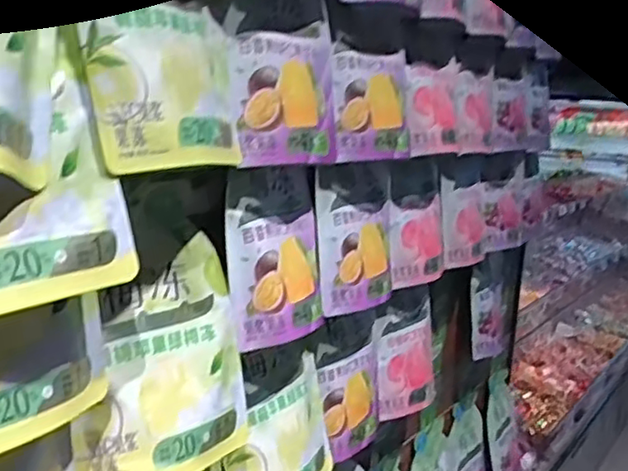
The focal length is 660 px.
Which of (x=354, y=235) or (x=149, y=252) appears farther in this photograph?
(x=354, y=235)

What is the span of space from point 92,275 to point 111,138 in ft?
0.250

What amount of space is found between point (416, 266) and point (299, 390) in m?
0.220

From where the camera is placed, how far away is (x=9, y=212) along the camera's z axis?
1.008ft

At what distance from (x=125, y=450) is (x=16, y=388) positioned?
9.8 centimetres

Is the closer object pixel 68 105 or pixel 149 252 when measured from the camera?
pixel 68 105

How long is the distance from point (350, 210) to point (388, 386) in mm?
224

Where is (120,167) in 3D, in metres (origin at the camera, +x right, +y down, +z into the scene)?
(-0.106, -0.037, 0.360)

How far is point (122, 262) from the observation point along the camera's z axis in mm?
351

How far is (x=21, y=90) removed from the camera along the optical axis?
30.9 cm

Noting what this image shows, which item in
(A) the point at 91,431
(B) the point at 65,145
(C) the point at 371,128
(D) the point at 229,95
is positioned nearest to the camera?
(B) the point at 65,145

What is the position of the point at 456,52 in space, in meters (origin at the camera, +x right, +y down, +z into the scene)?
(0.172, -0.221, 0.796)

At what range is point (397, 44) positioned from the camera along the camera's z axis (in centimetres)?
65.9

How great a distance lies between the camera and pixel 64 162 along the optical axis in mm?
334

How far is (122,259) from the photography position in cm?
35.3

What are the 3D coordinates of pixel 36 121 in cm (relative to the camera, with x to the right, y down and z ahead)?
(-13.5, -5.5, 32.1)

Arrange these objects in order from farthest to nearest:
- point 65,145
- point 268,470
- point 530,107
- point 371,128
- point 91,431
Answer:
point 530,107 > point 371,128 > point 268,470 > point 91,431 > point 65,145

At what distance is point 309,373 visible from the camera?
1.935 feet

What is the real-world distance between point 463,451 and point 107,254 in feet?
2.477

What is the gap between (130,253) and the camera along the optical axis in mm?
357

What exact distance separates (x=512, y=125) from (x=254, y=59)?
0.597 m

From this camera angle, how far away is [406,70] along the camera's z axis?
2.254 ft

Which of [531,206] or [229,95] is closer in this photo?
[229,95]
